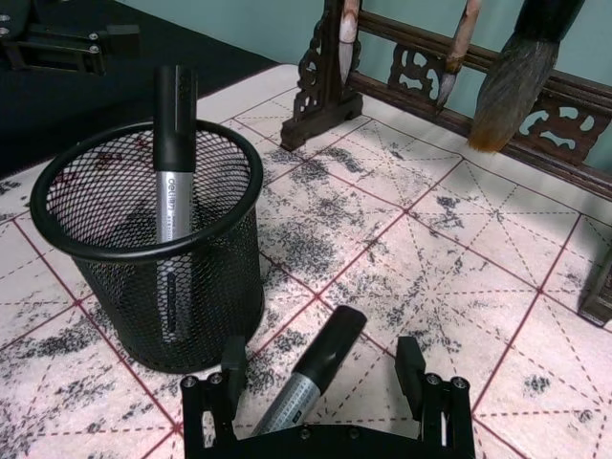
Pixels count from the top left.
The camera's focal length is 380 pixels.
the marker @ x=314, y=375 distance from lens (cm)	18.1
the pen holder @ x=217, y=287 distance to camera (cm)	16.0
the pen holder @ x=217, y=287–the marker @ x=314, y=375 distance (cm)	6.5
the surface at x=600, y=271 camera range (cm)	24.9
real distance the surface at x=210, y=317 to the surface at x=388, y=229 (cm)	15.0
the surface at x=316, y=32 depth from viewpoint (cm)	29.0
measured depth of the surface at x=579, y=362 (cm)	20.5
